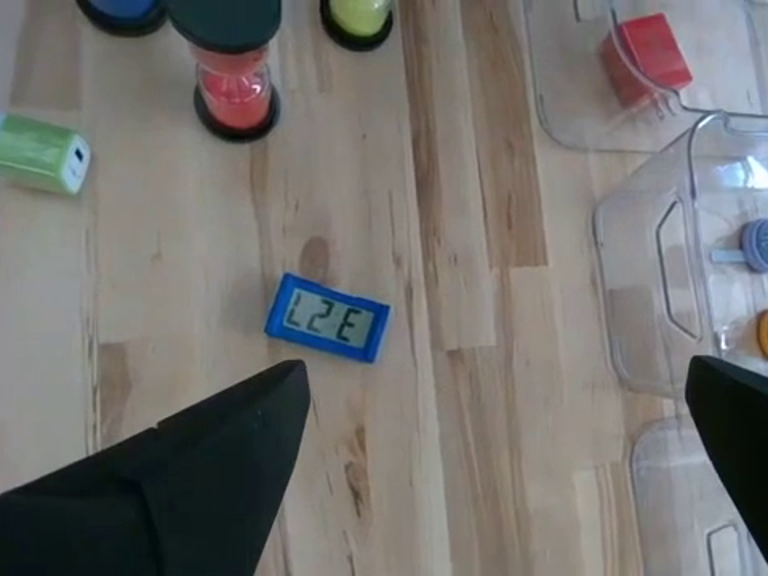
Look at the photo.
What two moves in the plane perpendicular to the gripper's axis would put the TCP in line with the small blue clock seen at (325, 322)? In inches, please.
Go 3.4 inches to the left and 2.6 inches down.
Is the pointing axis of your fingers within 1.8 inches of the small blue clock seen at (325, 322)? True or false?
False
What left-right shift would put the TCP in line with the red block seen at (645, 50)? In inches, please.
Should be 4.8 inches to the right.
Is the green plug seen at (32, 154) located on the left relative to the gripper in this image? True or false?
True
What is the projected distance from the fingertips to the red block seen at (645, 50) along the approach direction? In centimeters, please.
Around 31.0 centimeters forward.
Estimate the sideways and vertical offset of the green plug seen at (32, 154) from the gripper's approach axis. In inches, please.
The alignment correction needed for the green plug seen at (32, 154) in the end effector's frame is 8.4 inches to the left and 1.2 inches up.
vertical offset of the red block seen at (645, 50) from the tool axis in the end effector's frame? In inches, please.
For the arm to point straight at the red block seen at (645, 50), its up/down shift in the gripper frame is 3.4 inches up.
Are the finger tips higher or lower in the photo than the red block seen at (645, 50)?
The finger tips are lower in the photo.
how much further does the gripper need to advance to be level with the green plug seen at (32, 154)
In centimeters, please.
15.3 centimeters more.
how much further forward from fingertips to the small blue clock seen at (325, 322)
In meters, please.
0.170 meters along the approach axis.
